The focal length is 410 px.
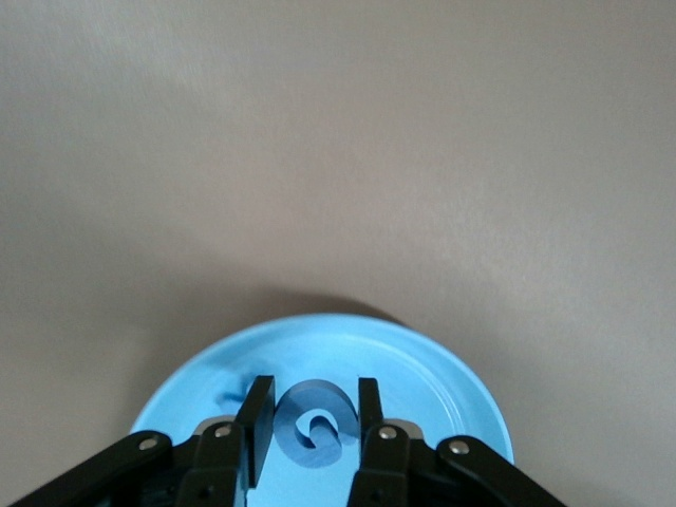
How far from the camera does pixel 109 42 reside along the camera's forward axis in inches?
7.06

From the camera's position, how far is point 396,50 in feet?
0.63

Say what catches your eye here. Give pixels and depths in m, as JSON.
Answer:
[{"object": "plate", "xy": [424, 358], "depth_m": 0.204}, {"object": "blue letter", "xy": [311, 428], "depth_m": 0.152}]

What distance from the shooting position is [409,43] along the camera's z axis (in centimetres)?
19.3

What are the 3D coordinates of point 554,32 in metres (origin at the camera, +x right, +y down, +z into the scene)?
(0.105, -0.111, 0.200)

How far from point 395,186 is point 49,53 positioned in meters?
0.17

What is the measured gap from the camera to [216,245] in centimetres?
20.0

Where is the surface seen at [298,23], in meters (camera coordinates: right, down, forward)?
(-0.020, -0.107, 0.186)

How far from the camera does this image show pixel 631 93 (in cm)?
21.0

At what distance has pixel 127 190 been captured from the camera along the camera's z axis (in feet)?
0.63

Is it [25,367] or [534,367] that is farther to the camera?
[534,367]

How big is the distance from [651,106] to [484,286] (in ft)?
0.42

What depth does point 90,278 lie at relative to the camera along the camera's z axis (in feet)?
0.64

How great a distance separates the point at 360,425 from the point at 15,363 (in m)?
0.18

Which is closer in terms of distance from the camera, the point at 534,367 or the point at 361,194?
the point at 361,194

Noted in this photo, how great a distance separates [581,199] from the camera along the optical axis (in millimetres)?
217

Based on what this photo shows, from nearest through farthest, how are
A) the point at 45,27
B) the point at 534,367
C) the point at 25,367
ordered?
the point at 45,27, the point at 25,367, the point at 534,367

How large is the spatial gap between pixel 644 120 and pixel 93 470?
0.908 feet
